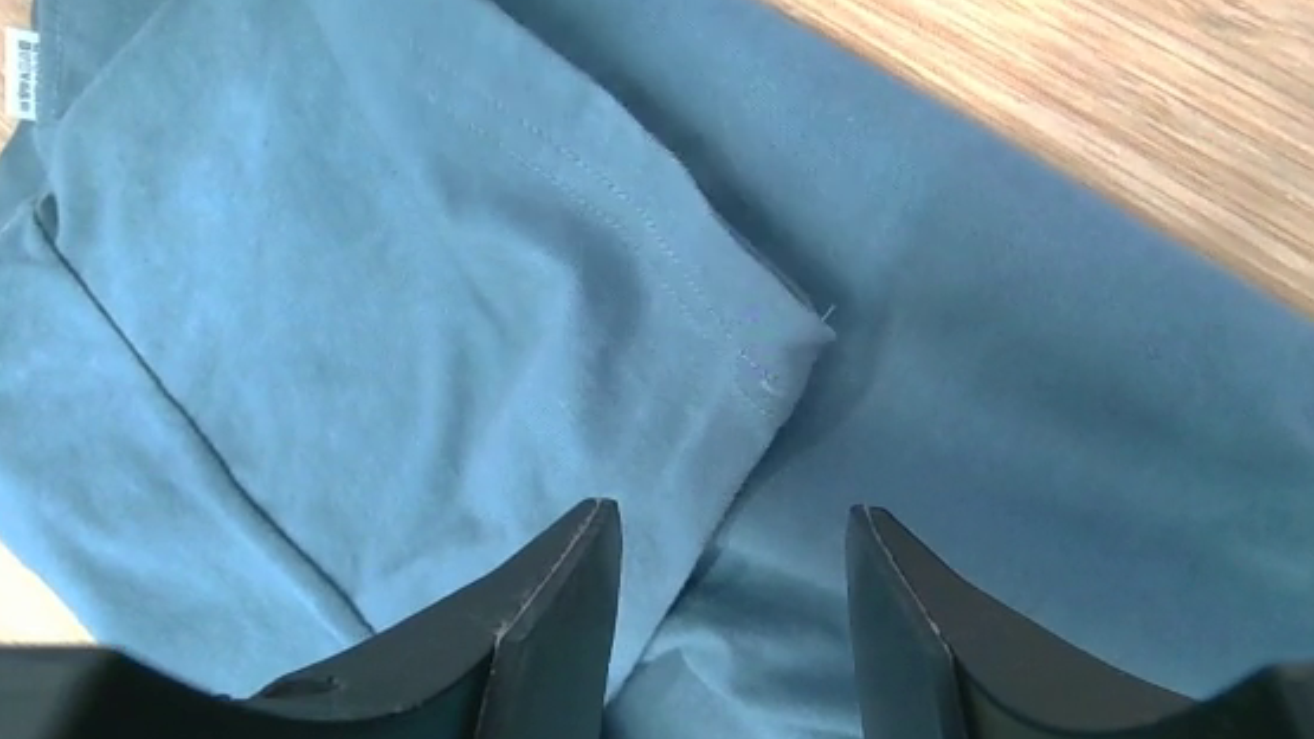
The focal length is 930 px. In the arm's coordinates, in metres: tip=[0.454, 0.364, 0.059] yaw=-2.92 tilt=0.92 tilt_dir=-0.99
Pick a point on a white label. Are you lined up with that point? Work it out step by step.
White label: at (22, 43)
Where the gripper would land if it went straight down: (795, 506)
Error right in the picture ≈ -0.227 m
Error up in the picture ≈ 0.117 m
Picture right, in the arm's axes = (cos(yaw), sin(yaw)) = (cos(-2.92), sin(-2.92)) = (-0.976, -0.220)
Picture up, in the arm's axes = (-sin(yaw), cos(yaw)) = (0.220, -0.976)
Move = error right × picture right + error up × picture up = -0.227 × (-0.976, -0.220) + 0.117 × (0.220, -0.976) = (0.247, -0.064) m
Target = tip + move = (0.454, 0.364) + (0.247, -0.064) = (0.701, 0.300) m
Length of the move = √(0.247² + (-0.064)²) = 0.255 m
Lined up (within 0.02 m)? 0.255 ≥ 0.02, so no
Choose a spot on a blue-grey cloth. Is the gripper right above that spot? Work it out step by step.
Blue-grey cloth: at (327, 309)
Where the gripper would land if it went straight down: (795, 506)
Error right in the picture ≈ -0.120 m
Error up in the picture ≈ 0.040 m
Picture right, in the arm's axes = (cos(yaw), sin(yaw)) = (cos(-2.92), sin(-2.92)) = (-0.976, -0.220)
Picture up, in the arm's axes = (-sin(yaw), cos(yaw)) = (0.220, -0.976)
Move = error right × picture right + error up × picture up = -0.120 × (-0.976, -0.220) + 0.040 × (0.220, -0.976) = (0.126, -0.013) m
Target = tip + move = (0.454, 0.364) + (0.126, -0.013) = (0.580, 0.351) m
Length of the move = √(0.126² + (-0.013)²) = 0.127 m
Lined up (within 0.02 m)? 0.127 ≥ 0.02, so no
